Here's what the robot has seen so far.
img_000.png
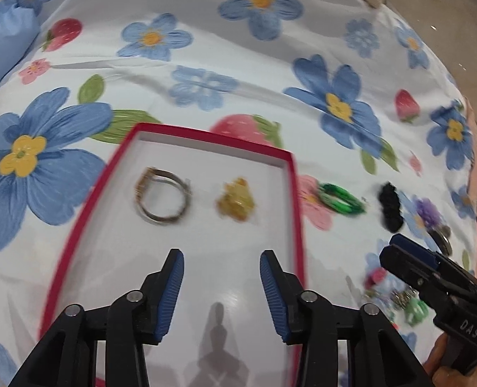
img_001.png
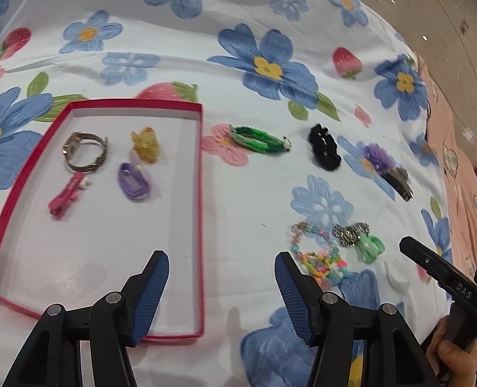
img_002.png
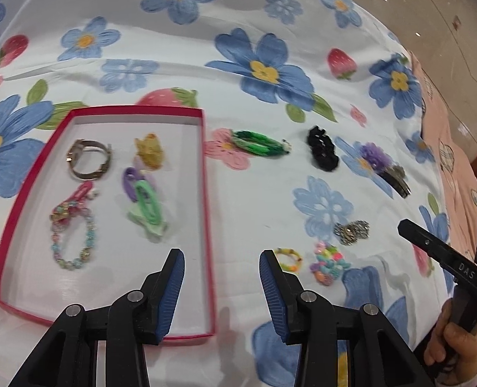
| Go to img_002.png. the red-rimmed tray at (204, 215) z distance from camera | 20.7 cm |
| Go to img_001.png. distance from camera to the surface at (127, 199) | 20.2 cm |
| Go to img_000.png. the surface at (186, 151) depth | 27.1 cm |
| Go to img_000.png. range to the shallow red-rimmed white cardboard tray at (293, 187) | 24.9 cm |
